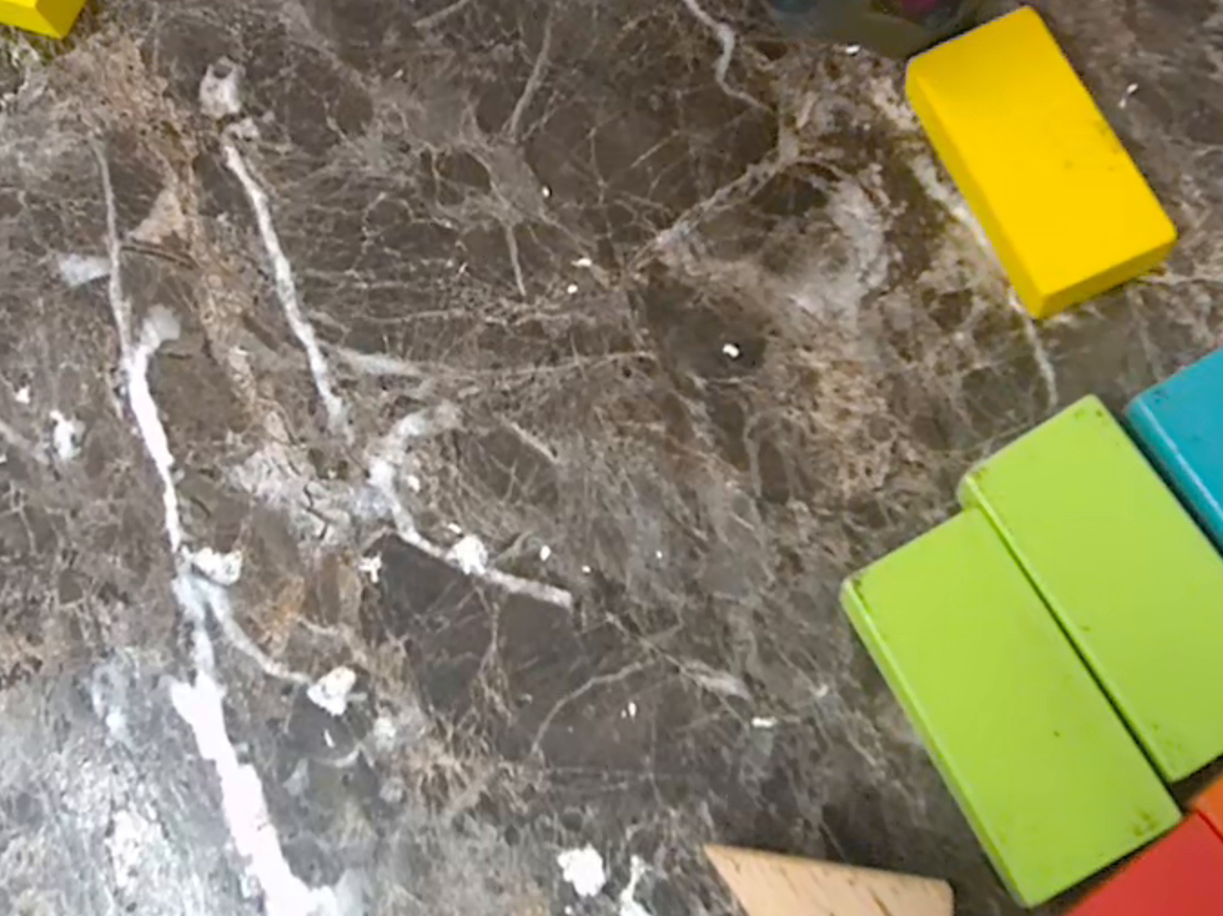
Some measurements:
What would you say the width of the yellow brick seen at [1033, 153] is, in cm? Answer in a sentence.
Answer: The yellow brick seen at [1033, 153] measures 3 centimetres across.
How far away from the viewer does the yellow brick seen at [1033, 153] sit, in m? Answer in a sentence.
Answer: Along the camera's viewing axis, the yellow brick seen at [1033, 153] is 0.25 metres out.
